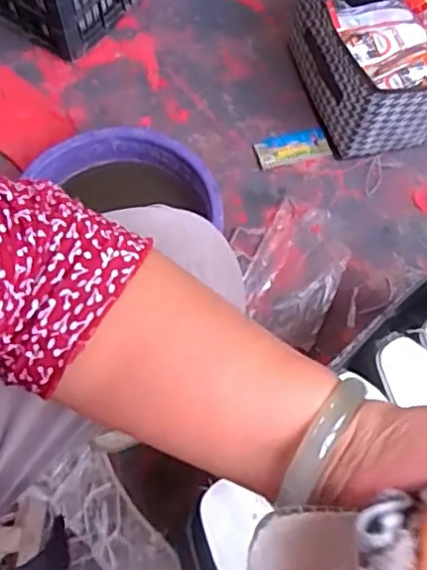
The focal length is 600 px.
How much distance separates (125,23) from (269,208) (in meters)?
0.48

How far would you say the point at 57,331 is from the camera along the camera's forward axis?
316 mm

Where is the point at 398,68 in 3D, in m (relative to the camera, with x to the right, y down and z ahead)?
(0.312, -0.362, 0.965)

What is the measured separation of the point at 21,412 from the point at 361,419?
226mm

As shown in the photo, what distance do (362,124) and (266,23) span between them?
1.185 feet

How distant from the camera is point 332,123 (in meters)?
0.96

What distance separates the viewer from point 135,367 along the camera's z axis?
12.19 inches

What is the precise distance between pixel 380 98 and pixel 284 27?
365mm

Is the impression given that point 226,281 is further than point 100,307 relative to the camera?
Yes

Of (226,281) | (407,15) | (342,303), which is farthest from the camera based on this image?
(407,15)

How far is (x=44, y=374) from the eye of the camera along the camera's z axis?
327 mm

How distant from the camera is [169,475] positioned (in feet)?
2.65

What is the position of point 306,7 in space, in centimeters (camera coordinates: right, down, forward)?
(15.4, -45.6, 93.2)

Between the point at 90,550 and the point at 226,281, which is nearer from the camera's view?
the point at 226,281

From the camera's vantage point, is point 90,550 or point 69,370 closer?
point 69,370

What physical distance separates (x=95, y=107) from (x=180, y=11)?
0.28 metres

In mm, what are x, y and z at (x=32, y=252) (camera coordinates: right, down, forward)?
(-93, -18, 311)

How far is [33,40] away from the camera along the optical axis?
3.553 ft

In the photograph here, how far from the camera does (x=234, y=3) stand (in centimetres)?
110.7

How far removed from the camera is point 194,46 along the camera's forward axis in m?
1.08

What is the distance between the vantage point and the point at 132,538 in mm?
766

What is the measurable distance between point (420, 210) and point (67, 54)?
68.6cm

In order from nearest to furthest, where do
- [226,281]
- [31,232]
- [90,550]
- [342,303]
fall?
[31,232] → [226,281] → [90,550] → [342,303]
